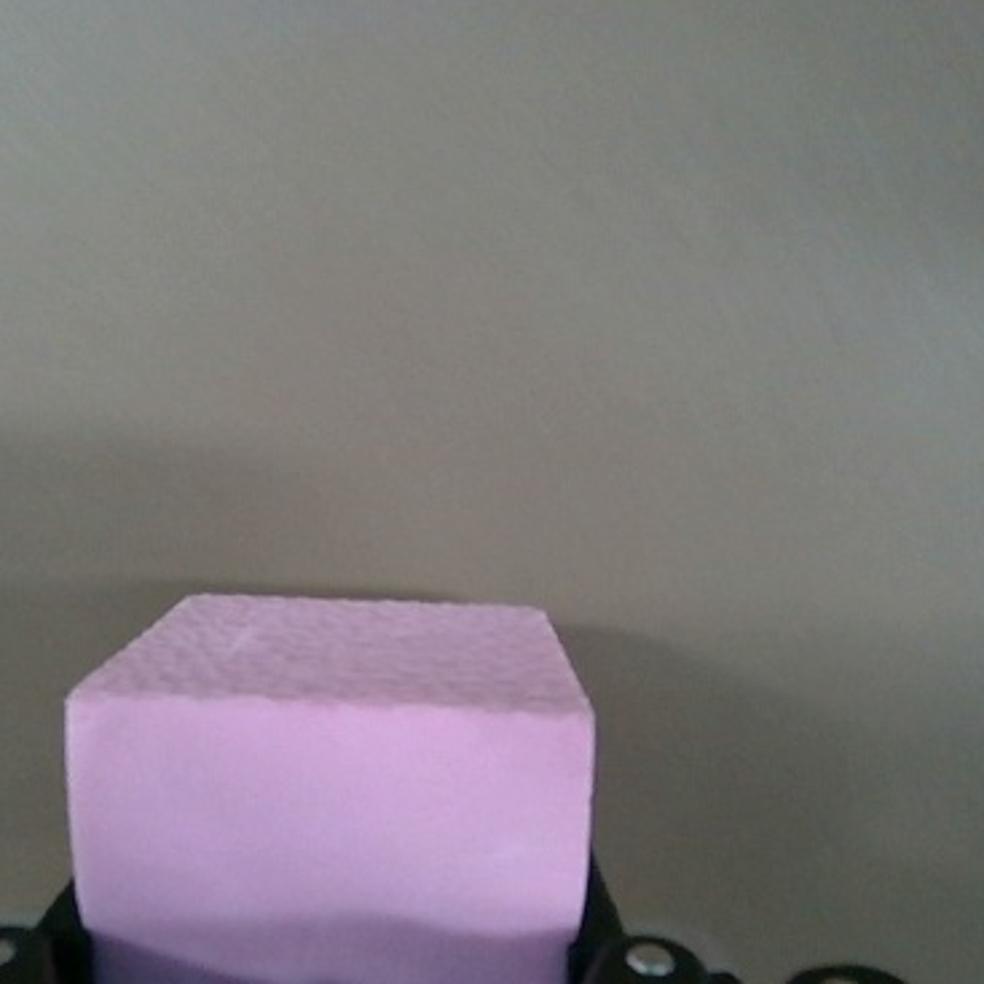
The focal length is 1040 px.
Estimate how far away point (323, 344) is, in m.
0.196
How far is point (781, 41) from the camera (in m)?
0.188
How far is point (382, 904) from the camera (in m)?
0.114
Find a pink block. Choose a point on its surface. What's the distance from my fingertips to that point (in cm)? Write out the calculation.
Where the fingertips would meet: at (350, 892), depth: about 16.4 cm
Pink block: at (333, 794), depth: about 11.2 cm
Forward = object depth - fingertip depth = 11.2 - 16.4 = -5.2 cm
Right of the fingertips: about 0.1 cm
Down from the fingertips: about -3.0 cm
Total distance = sqrt(forward^2 + right^2 + down^2) = sqrt((-5.2)^2 + 0.1^2 + (-3.0)^2) = 6.0 cm
